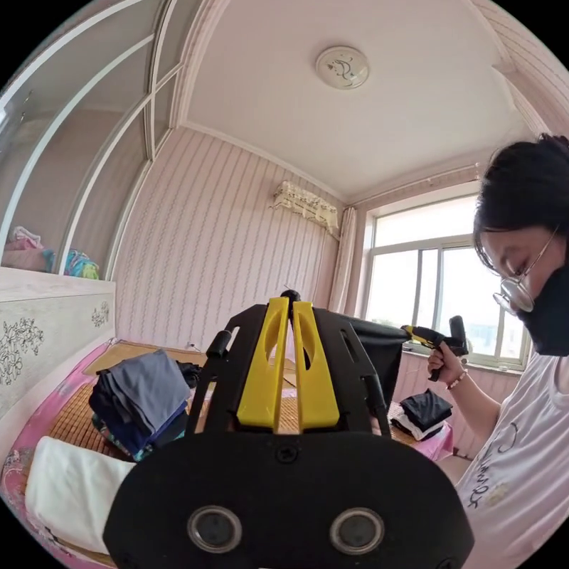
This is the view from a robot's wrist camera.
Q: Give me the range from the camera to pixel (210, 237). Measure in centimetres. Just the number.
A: 233
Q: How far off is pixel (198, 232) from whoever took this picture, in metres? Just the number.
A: 2.25
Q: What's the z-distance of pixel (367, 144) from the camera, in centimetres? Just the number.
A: 210
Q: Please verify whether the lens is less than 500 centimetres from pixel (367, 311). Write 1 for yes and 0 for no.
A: 1
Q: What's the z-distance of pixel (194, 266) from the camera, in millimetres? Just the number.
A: 2233
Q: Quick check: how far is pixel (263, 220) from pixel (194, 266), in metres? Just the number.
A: 1.11
